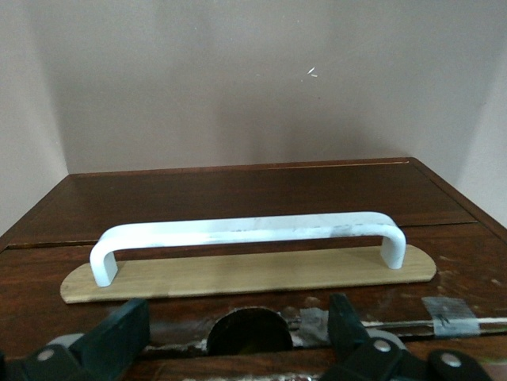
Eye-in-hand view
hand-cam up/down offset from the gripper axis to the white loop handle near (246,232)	Up: 1.7 inches
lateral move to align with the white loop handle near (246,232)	Right: 0.2 inches
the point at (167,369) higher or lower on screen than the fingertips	Lower
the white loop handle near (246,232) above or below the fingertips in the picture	Above
